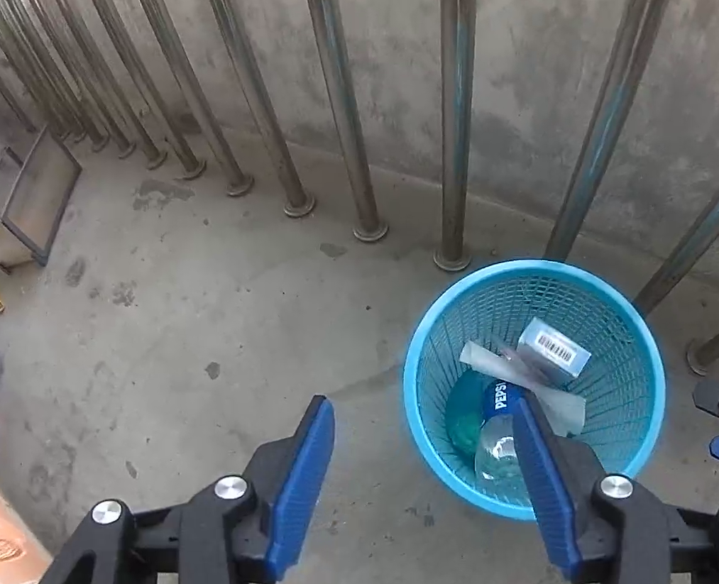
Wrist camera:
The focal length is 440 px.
As far as I can tell, the point at (224, 247) is 76.6 centimeters from the camera.
Between the concrete floor at (175, 358) and the steel railing bars at (456, 60), the one closer to the camera is the steel railing bars.
The distance from the camera to the point at (54, 319) is 78.1 centimeters.
Of the point at (190, 435) and the point at (495, 14), the one in front from the camera's view is the point at (495, 14).
As far as I can tell, the point at (297, 319) is 67.4 centimeters from the camera.
Checking the point at (440, 433) against the point at (326, 351), the one with less depth is the point at (440, 433).
In the real scene, the concrete floor at (175, 358) and the point at (326, 351) are separated by 26.6 centimeters, point to point.
